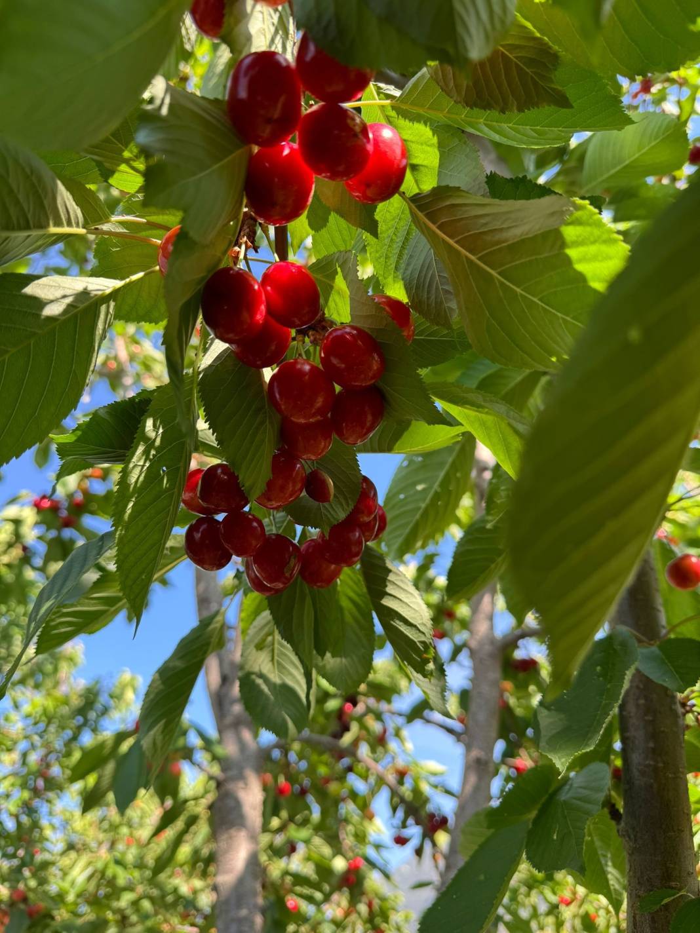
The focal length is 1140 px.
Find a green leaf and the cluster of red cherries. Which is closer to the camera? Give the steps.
Green leaf: pixel (528, 121), depth ≈ 36.4 cm
Cluster of red cherries: pixel (275, 547), depth ≈ 40.5 cm
Compare the depths: 36.4 < 40.5
Answer: green leaf
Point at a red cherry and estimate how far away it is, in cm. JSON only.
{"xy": [264, 98], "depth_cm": 29.1}
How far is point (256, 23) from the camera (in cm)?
31.6
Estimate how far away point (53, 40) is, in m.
0.253
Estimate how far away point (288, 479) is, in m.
0.364
